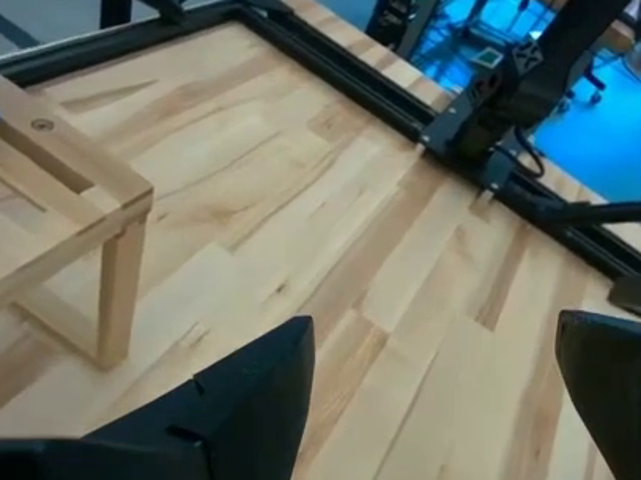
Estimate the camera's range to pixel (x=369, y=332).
roughly 458 mm
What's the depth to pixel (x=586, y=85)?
roughly 3590 mm
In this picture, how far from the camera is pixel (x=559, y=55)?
roughly 528 mm
